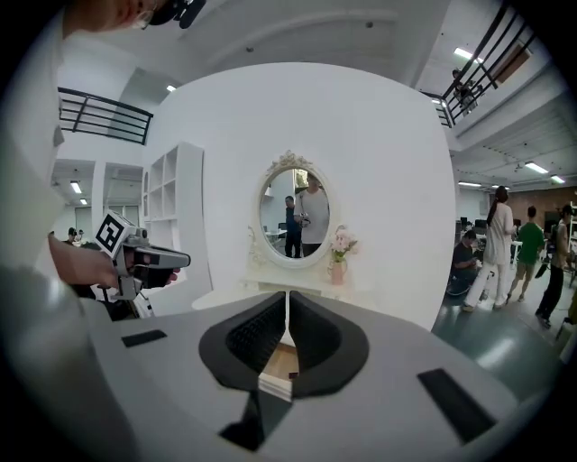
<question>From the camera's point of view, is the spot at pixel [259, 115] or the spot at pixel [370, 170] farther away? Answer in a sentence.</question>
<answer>My answer is the spot at pixel [259, 115].</answer>
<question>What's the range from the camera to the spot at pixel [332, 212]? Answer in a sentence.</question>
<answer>The camera is 715 mm from the spot at pixel [332, 212].</answer>
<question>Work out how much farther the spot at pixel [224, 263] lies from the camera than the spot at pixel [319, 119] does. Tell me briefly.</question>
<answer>Around 372 mm, I think.</answer>
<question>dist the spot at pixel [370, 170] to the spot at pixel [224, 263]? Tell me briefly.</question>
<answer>Approximately 1228 mm.</answer>
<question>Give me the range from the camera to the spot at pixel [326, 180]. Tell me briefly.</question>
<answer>Roughly 709 mm.</answer>
